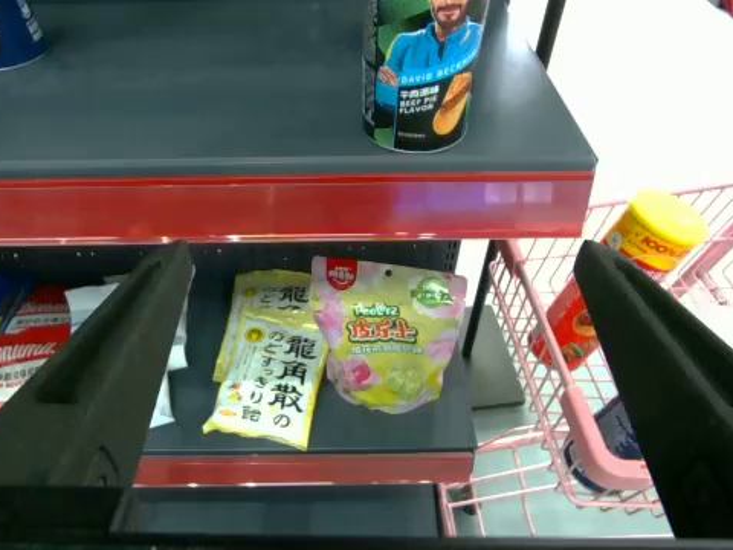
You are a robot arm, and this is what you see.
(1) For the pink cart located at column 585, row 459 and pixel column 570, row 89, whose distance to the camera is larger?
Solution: Pixel column 570, row 89
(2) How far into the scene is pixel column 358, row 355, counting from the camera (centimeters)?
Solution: Approximately 59.0 cm
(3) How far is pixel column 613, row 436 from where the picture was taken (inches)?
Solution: Approximately 17.2 in
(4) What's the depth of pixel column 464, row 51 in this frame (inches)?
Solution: Approximately 10.2 in
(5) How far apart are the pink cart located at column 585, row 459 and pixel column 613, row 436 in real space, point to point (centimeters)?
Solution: Approximately 4.9 cm
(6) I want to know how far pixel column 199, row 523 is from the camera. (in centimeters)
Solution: Approximately 91.3 cm
